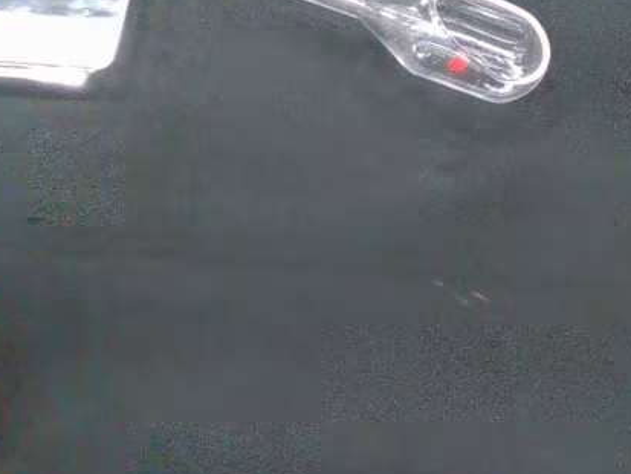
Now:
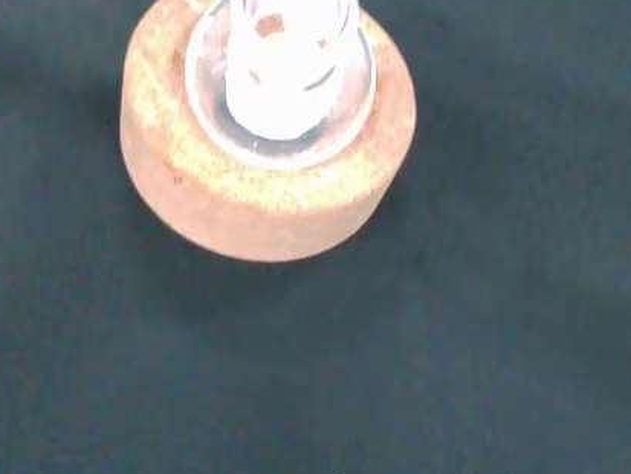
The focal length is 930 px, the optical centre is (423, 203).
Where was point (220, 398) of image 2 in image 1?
out of view
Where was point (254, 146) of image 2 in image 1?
out of view
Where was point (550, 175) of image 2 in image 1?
[164, 345]
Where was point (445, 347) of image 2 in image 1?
out of view
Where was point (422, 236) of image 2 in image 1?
[17, 470]
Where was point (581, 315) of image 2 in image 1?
out of view
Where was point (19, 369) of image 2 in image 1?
out of view
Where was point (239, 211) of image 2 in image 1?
out of view
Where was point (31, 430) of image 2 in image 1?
out of view
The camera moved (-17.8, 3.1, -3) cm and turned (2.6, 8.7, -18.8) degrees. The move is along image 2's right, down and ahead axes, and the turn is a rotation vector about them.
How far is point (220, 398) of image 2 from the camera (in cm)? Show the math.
Match in image 1: out of view, so can't triangulate
Estimated depth: about 23.7 cm
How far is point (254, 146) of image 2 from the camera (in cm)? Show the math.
Match in image 1: out of view, so can't triangulate
Estimated depth: about 24.2 cm
